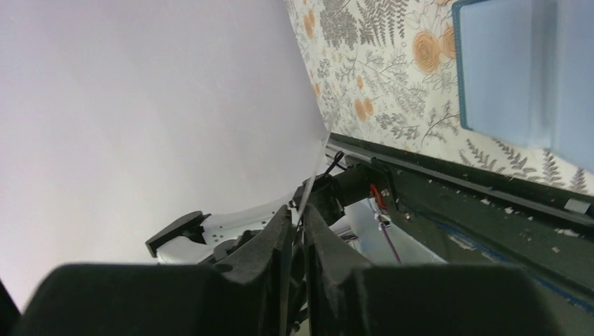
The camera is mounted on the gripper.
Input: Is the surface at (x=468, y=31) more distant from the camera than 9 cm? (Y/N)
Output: Y
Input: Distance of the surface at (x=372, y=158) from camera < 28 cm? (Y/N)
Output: N
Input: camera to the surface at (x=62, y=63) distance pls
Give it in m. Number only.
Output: 0.695
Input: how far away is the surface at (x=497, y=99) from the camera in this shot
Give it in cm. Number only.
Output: 21.5
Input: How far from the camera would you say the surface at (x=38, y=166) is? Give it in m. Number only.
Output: 0.728
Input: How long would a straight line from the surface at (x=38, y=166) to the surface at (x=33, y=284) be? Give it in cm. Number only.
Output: 92.2
